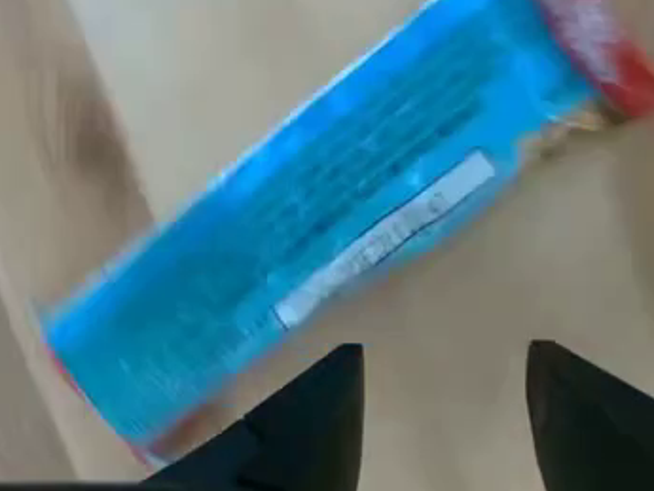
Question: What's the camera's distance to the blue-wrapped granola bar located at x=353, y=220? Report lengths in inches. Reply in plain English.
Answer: Maybe 4.1 inches.

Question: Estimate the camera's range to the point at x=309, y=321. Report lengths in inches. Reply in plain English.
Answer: I'd say 4.9 inches.

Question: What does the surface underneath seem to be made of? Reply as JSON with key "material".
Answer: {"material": "wood"}

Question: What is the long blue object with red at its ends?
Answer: It looks like a wrapped snack packet.

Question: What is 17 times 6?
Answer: 102

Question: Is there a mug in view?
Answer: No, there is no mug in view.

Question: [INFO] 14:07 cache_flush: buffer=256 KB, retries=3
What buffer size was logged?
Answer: 256 KB

